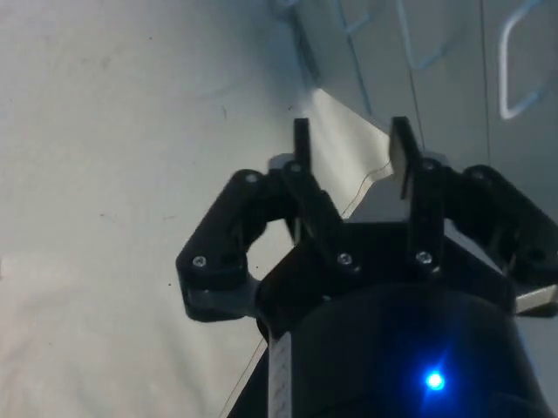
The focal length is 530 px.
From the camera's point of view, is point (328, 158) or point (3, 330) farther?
point (328, 158)

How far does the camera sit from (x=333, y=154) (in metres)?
0.666

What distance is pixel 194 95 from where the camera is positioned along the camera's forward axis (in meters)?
0.521

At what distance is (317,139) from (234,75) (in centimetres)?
14.9

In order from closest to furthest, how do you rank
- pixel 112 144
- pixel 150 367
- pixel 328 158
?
pixel 112 144 < pixel 328 158 < pixel 150 367

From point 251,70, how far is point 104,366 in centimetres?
40.5

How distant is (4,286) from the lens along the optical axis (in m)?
0.525

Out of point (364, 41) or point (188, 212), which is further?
point (188, 212)

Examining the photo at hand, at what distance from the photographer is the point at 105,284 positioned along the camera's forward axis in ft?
1.946

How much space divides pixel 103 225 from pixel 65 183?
0.065 metres

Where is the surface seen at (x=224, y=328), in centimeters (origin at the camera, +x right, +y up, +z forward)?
(-8.0, -15.6, 75.2)

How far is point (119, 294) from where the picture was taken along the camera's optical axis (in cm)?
61.3

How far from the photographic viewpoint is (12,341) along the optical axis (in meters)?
0.561

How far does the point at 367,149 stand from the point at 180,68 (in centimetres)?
28.8

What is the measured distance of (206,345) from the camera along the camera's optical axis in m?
0.750

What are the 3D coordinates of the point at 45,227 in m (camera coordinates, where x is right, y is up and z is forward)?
(-0.227, -0.009, 0.516)

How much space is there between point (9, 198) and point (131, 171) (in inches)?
4.37

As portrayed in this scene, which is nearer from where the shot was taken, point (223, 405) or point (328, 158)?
point (328, 158)

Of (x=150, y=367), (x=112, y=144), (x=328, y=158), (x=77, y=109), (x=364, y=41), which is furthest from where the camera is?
(x=150, y=367)

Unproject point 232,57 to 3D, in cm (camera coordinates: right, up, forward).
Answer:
(-4.7, 15.8, 51.9)

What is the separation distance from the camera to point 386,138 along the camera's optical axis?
2.286ft

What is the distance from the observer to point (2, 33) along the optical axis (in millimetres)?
406

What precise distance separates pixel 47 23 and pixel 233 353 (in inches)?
20.93
